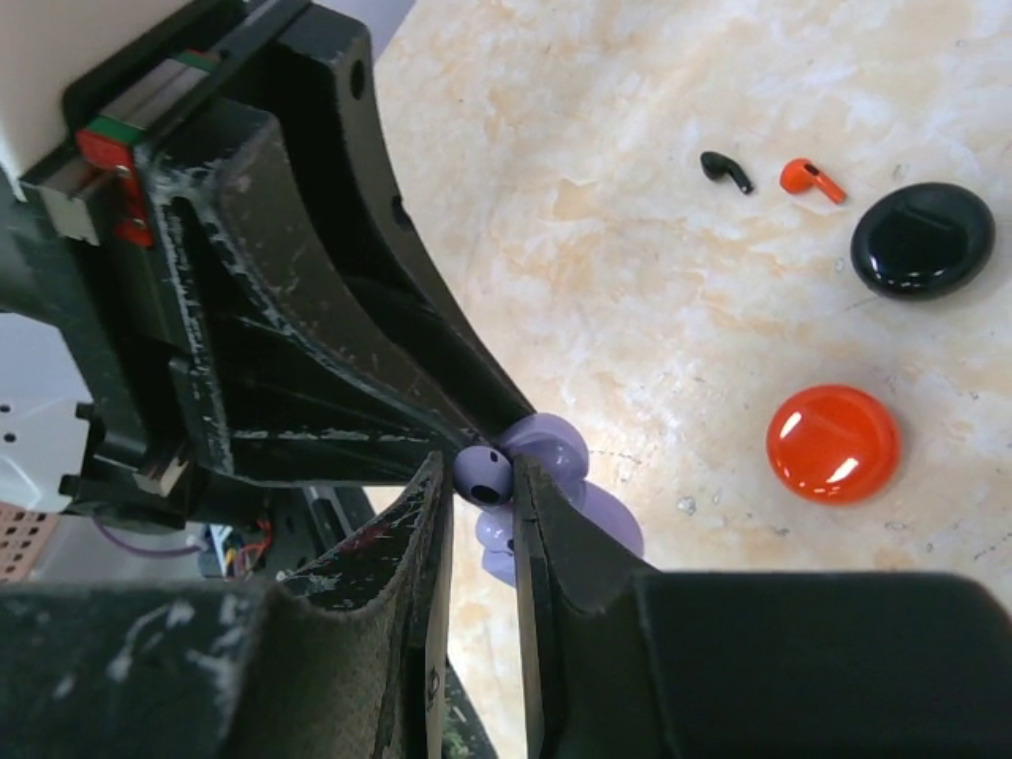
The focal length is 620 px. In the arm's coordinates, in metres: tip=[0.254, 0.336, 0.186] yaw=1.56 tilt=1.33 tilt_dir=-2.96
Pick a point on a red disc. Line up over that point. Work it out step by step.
Red disc: pixel (830, 438)
Where the gripper would land: (490, 468)
Gap right in the image ≈ 0.054 m
Gap up in the image ≈ 0.036 m
Image right, in the arm's axes = (cos(yaw), sin(yaw)) = (cos(1.56), sin(1.56)) = (0.011, 1.000)
Image up, in the arm's axes = (-sin(yaw), cos(yaw)) = (-1.000, 0.011)
Move = gap right × image right + gap up × image up = 0.054 × (0.011, 1.000) + 0.036 × (-1.000, 0.011) = (-0.035, 0.054) m
Goal = tip + move = (0.254, 0.336) + (-0.035, 0.054) = (0.219, 0.390) m
Distance to move = √((-0.035)² + 0.054²) = 0.064 m
Lined up before moving (within 0.02 m)? 0.064 ≥ 0.02, so no
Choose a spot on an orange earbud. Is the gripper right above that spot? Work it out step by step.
Orange earbud: pixel (799, 174)
Where the gripper would land: (490, 468)
Gap right in the image ≈ 0.063 m
Gap up in the image ≈ 0.165 m
Image right, in the arm's axes = (cos(yaw), sin(yaw)) = (cos(1.56), sin(1.56)) = (0.011, 1.000)
Image up, in the arm's axes = (-sin(yaw), cos(yaw)) = (-1.000, 0.011)
Move = gap right × image right + gap up × image up = 0.063 × (0.011, 1.000) + 0.165 × (-1.000, 0.011) = (-0.164, 0.065) m
Goal = tip + move = (0.254, 0.336) + (-0.164, 0.065) = (0.090, 0.401) m
Distance to move = √((-0.164)² + 0.065²) = 0.176 m
Lined up (within 0.02 m)? 0.176 ≥ 0.02, so no
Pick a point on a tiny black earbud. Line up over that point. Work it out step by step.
Tiny black earbud: pixel (718, 166)
Where the gripper would land: (490, 468)
Gap right in the image ≈ 0.028 m
Gap up in the image ≈ 0.189 m
Image right, in the arm's axes = (cos(yaw), sin(yaw)) = (cos(1.56), sin(1.56)) = (0.011, 1.000)
Image up, in the arm's axes = (-sin(yaw), cos(yaw)) = (-1.000, 0.011)
Move = gap right × image right + gap up × image up = 0.028 × (0.011, 1.000) + 0.189 × (-1.000, 0.011) = (-0.189, 0.030) m
Goal = tip + move = (0.254, 0.336) + (-0.189, 0.030) = (0.065, 0.366) m
Distance to move = √((-0.189)² + 0.030²) = 0.191 m
Lined up before moving (within 0.02 m)? 0.191 ≥ 0.02, so no
